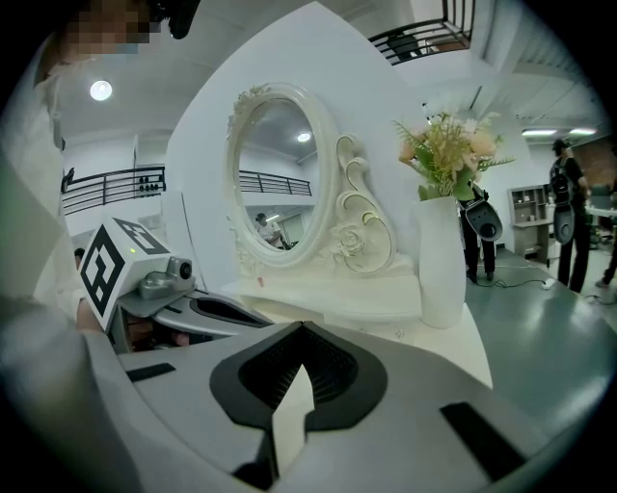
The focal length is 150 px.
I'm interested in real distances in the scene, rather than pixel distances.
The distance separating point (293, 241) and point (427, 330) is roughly 42.8 centimetres.
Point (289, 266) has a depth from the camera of 45.5 centimetres.
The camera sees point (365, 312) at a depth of 20.7 centimetres.
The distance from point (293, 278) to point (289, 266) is 4.4 centimetres.
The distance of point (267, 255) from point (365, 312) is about 39.5 centimetres.
